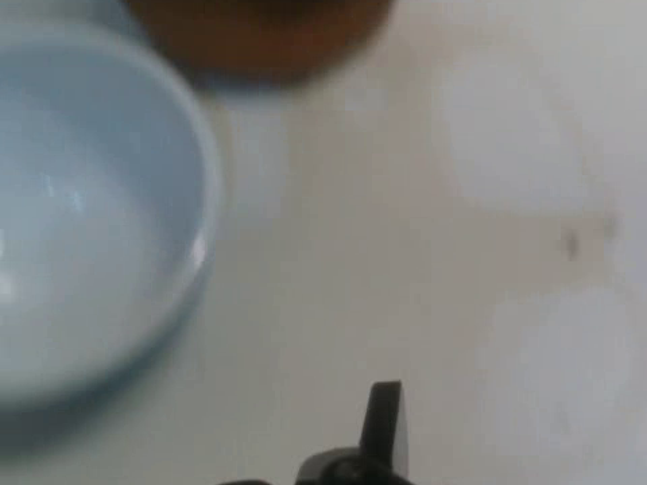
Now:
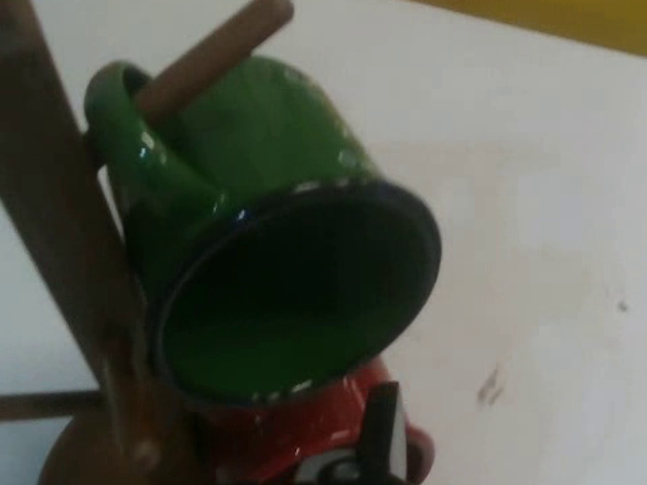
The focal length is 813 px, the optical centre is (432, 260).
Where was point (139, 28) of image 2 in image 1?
out of view
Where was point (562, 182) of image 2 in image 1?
out of view
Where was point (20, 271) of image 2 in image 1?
out of view
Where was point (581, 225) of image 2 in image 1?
out of view
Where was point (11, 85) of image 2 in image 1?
out of view
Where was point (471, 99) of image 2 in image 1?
out of view
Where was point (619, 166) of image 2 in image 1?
out of view
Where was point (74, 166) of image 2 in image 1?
out of view
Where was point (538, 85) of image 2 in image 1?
out of view
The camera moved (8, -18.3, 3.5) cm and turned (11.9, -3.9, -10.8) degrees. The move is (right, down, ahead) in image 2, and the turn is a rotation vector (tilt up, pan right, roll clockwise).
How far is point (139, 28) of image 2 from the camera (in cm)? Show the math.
In image 1: out of view, so can't triangulate
Estimated depth ≈ 61.3 cm
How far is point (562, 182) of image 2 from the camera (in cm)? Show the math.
In image 1: out of view, so can't triangulate
Estimated depth ≈ 56.8 cm
